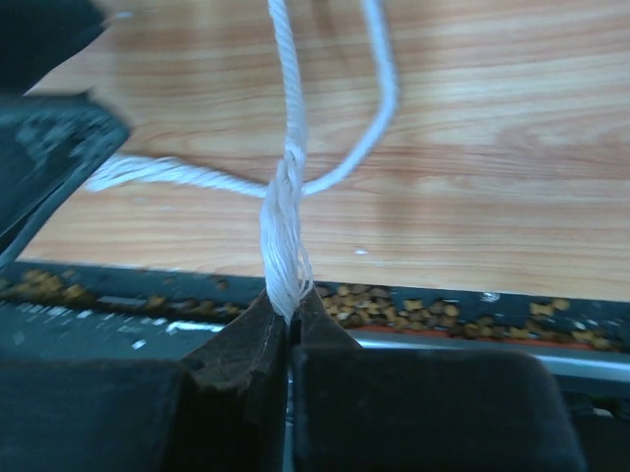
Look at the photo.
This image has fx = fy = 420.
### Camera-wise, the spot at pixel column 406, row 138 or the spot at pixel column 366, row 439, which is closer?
The spot at pixel column 366, row 439

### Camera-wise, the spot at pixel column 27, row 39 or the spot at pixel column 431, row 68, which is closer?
The spot at pixel column 27, row 39

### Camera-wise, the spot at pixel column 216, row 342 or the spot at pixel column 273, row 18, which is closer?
The spot at pixel column 216, row 342

